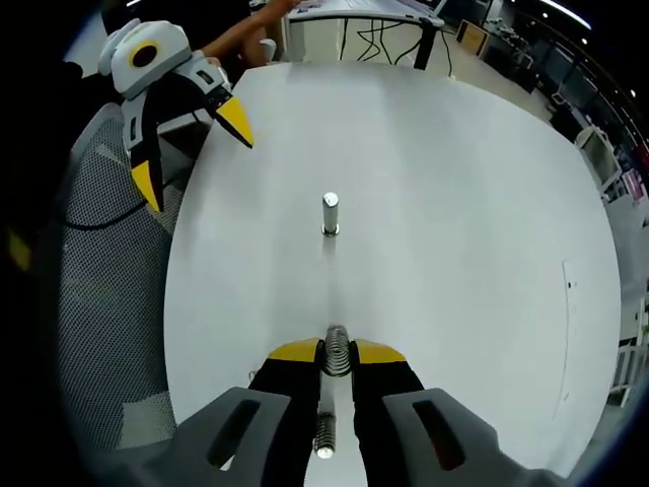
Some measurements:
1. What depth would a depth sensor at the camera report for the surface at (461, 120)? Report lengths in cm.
27.4
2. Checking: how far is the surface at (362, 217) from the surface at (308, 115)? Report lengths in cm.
17.8
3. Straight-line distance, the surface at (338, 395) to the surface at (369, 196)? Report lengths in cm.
19.9
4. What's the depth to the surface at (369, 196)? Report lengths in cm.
22.0
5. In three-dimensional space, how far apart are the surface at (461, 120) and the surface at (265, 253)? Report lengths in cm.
37.4
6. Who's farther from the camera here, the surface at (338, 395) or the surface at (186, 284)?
surface at (186, 284)
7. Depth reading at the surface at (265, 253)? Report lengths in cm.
20.1
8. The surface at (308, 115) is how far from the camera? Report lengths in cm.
26.3
